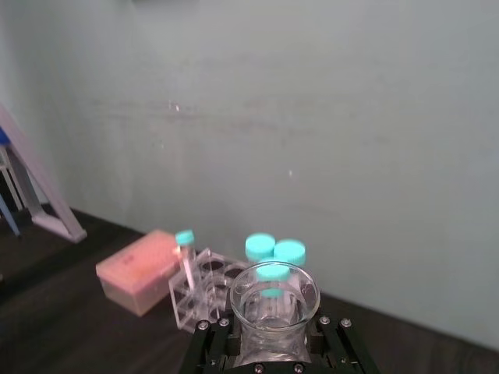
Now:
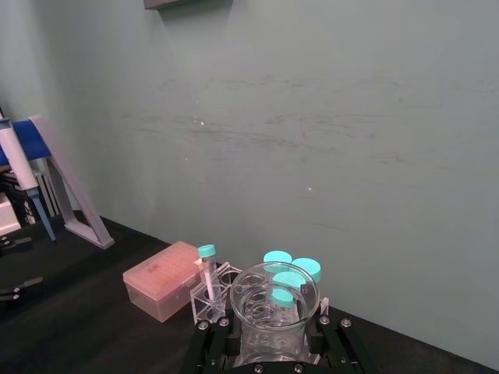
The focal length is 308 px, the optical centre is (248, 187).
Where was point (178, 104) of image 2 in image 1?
[151, 87]
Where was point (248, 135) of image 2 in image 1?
[226, 119]
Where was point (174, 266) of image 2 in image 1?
[151, 255]
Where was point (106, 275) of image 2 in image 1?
[78, 269]
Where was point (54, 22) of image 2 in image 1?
out of view
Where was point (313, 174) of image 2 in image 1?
[294, 157]
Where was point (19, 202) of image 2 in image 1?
out of view
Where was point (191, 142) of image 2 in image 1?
[166, 128]
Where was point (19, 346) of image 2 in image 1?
out of view
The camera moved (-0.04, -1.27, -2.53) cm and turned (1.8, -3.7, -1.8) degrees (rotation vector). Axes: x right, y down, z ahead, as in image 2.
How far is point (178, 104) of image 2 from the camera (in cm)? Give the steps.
In image 1: (151, 87)
Lens distortion: small
Corrected for the turn = (151, 87) rotated by (-1.8, 3.7, 1.8) degrees = (176, 97)
Shift in y = 97 - 104 = -7 px, too small to triangulate
Depth by eye ≈ 88.0 cm
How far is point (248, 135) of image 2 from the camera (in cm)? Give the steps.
In image 1: (226, 119)
Lens distortion: small
Corrected for the turn = (226, 119) rotated by (-1.8, 3.7, 1.8) degrees = (248, 129)
Shift in y = 129 - 135 = -6 px, too small to triangulate
Depth by eye ≈ 78.0 cm
